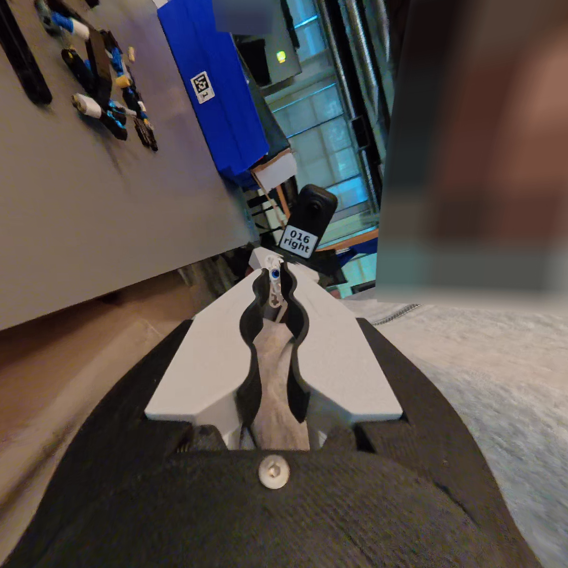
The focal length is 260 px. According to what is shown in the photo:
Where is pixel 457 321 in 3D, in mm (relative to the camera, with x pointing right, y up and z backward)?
(123, -27, -187)

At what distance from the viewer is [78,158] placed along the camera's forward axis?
152 mm

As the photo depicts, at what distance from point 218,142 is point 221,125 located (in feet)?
0.09

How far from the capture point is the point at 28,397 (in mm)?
109

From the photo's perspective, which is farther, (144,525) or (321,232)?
(321,232)

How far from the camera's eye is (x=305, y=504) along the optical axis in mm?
44

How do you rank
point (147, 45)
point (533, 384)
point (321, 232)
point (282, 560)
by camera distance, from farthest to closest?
1. point (147, 45)
2. point (321, 232)
3. point (533, 384)
4. point (282, 560)

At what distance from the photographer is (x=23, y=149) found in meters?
0.12

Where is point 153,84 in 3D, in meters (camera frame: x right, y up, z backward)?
(-0.156, 0.237, -0.318)

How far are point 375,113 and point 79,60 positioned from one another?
17.899ft

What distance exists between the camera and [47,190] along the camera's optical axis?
12.5 centimetres

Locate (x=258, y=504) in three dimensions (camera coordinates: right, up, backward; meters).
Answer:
(-0.004, -0.039, -0.044)

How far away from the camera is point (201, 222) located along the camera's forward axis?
315 millimetres

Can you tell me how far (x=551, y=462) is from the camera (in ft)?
0.32

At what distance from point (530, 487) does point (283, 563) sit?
4.48 inches

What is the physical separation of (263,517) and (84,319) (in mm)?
157

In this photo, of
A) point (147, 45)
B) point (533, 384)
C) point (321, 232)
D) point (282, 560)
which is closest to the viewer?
point (282, 560)

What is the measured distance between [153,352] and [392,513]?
7.1 cm

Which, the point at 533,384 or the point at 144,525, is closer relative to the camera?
the point at 144,525

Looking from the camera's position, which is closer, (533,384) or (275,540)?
(275,540)

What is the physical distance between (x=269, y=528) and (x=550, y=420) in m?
0.13

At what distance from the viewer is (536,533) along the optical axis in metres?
0.09

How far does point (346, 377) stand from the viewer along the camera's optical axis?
73 mm
